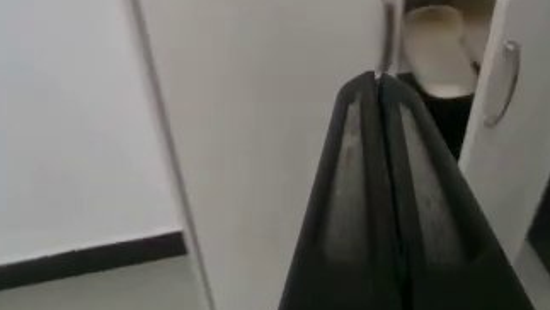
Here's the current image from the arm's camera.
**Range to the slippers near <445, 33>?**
73.8 centimetres

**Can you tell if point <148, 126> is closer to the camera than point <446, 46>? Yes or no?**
No

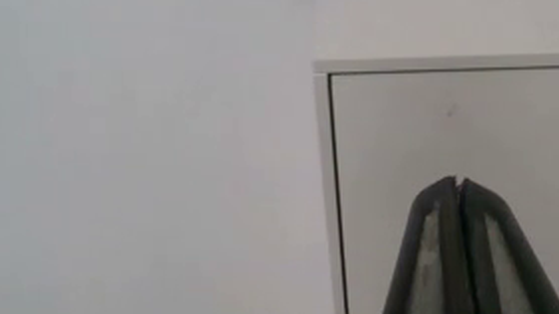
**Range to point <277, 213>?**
94.3 centimetres

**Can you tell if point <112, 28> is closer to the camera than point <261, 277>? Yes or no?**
Yes

